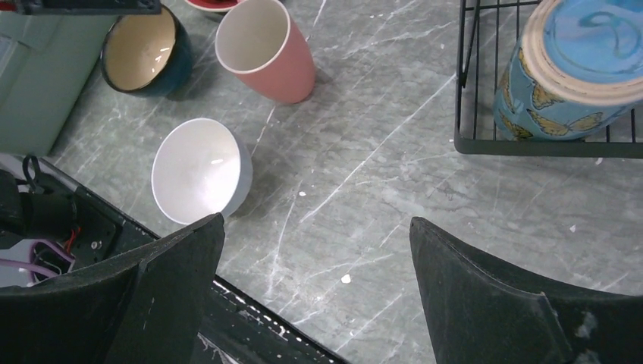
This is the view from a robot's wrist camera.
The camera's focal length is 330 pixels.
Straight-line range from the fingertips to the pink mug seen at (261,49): 28.3 centimeters.
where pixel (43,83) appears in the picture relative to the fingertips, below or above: Above.
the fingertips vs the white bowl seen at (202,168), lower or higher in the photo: Lower.
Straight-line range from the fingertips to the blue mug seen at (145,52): 43.8 centimeters.
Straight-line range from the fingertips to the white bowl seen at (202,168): 28.7 centimeters.
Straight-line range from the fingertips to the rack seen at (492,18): 32.9 centimeters.
